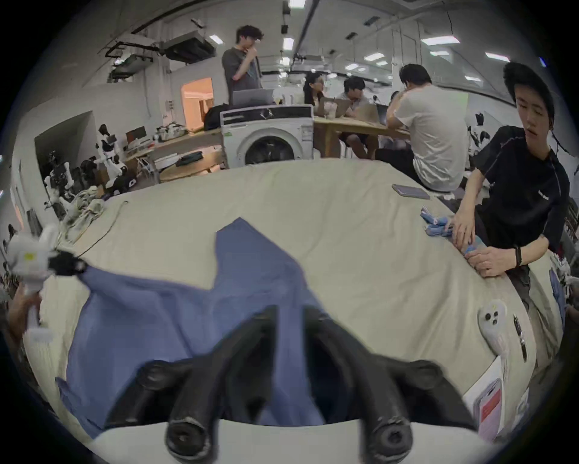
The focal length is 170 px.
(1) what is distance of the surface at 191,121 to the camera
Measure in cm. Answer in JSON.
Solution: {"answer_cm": 454.7}
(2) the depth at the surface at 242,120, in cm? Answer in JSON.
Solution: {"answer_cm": 90.1}
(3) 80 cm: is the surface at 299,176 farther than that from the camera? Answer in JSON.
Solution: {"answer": false}
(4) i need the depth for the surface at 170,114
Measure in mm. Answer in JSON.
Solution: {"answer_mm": 3830}
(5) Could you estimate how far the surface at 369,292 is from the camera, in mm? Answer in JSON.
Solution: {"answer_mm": 240}
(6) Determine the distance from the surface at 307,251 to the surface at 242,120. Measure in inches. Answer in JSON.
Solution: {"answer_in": 39.0}
